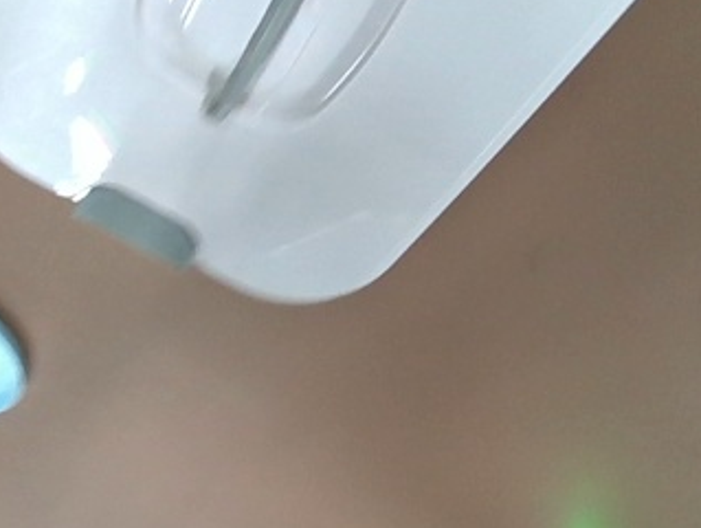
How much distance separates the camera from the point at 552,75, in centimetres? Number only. 35
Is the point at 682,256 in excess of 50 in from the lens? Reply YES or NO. NO
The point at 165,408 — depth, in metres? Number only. 0.80
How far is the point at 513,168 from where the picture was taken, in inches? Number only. 22
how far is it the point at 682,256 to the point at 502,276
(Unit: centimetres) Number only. 12
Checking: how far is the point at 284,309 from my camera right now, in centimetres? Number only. 68
